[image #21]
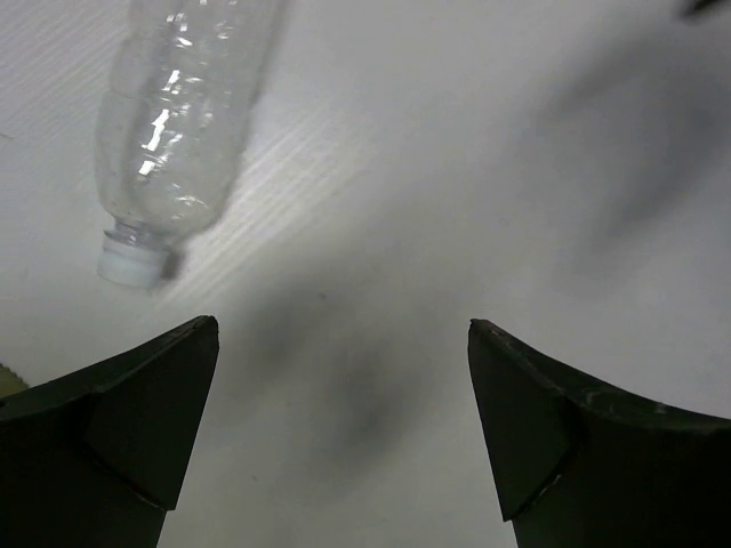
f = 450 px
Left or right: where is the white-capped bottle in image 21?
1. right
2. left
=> 2.
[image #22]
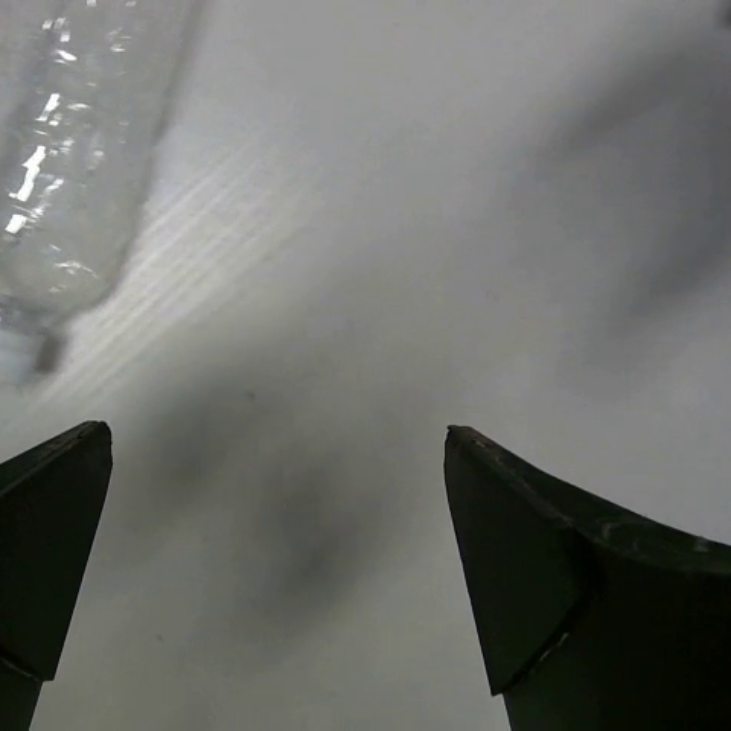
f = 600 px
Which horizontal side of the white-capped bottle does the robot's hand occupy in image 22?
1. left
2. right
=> 2.
